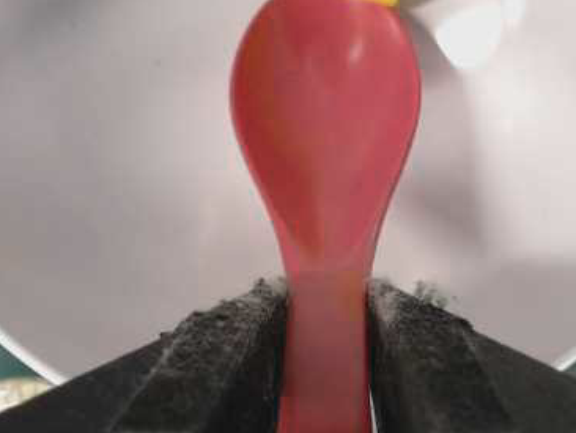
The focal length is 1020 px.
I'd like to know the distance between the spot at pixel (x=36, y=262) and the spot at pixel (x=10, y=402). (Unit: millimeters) 55
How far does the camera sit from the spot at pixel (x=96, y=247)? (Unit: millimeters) 218
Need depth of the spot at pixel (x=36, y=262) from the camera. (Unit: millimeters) 207
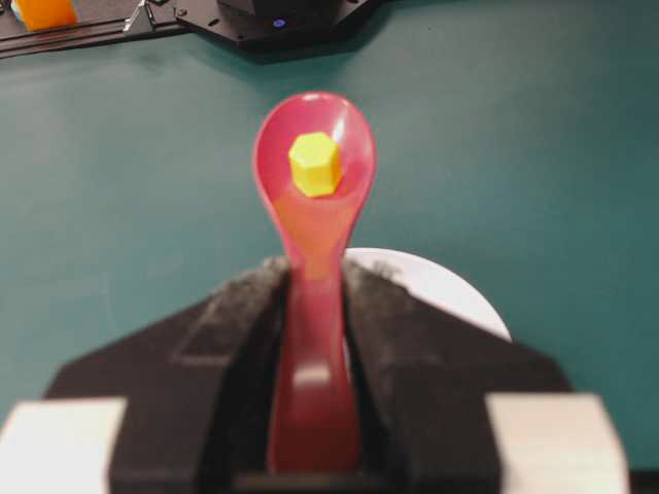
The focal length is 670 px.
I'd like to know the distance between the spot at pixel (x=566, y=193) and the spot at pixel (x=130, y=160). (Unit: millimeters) 335
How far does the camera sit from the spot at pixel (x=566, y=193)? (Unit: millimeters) 468
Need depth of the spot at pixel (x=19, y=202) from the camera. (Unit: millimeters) 522
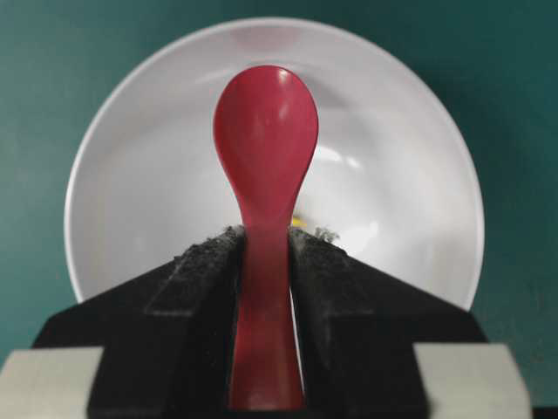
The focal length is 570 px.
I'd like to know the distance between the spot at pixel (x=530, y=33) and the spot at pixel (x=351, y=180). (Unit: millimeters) 111
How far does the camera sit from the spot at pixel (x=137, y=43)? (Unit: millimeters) 286
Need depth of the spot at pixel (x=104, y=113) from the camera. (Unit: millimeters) 223
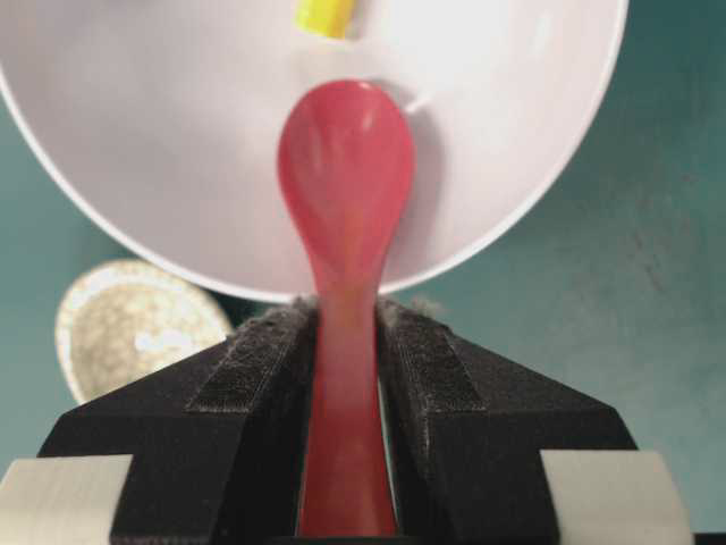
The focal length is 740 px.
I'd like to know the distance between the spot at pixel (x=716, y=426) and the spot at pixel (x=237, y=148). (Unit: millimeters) 211
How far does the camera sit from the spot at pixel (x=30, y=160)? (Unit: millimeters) 270
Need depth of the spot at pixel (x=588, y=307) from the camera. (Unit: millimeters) 277
